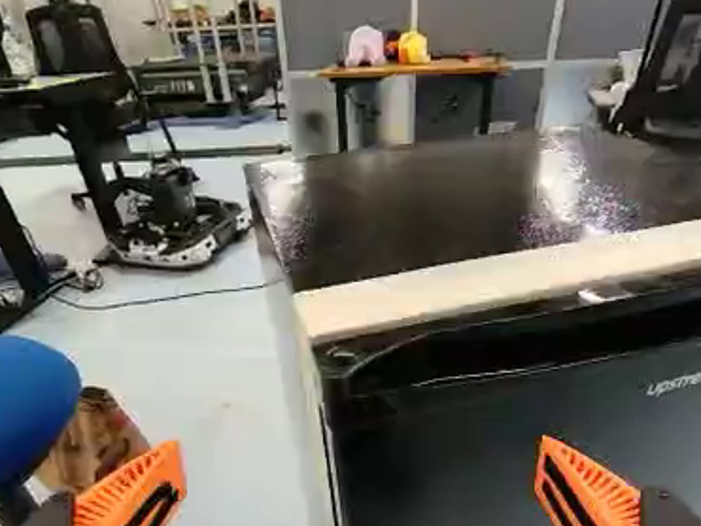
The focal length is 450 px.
In this picture, how far from the camera is pixel (607, 239)?
Answer: Approximately 0.31 metres.
I'm trying to figure out how much farther back pixel (42, 267) is than pixel (624, 227). Any idea?
Answer: Approximately 1.54 metres.
What's the range from the camera to pixel (295, 140)?
Answer: Approximately 3.47 metres.
how far away is pixel (2, 78) from the camera in this shot
Answer: Approximately 1.84 metres.
